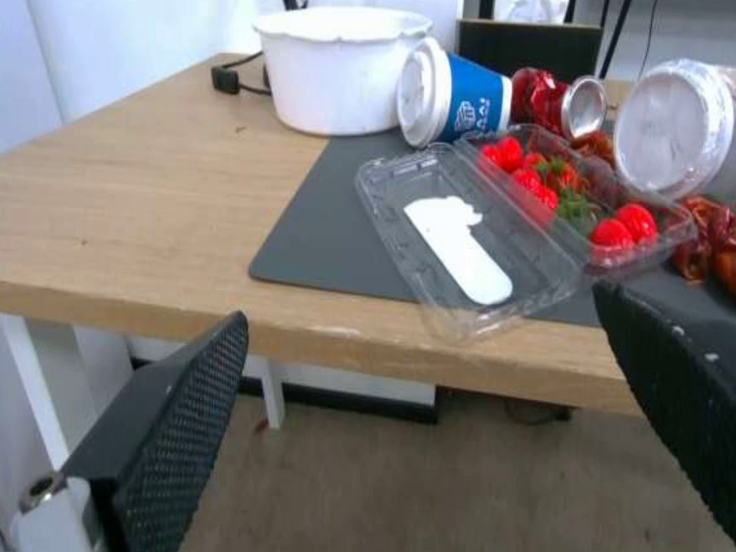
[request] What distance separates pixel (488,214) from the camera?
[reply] About 0.325 meters
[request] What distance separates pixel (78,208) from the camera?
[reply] About 0.359 meters
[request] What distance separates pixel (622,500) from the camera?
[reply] About 0.975 meters
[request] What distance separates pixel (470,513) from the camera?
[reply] About 0.958 meters
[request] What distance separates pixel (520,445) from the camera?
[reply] About 1.088 meters
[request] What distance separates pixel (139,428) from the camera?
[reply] About 0.081 meters
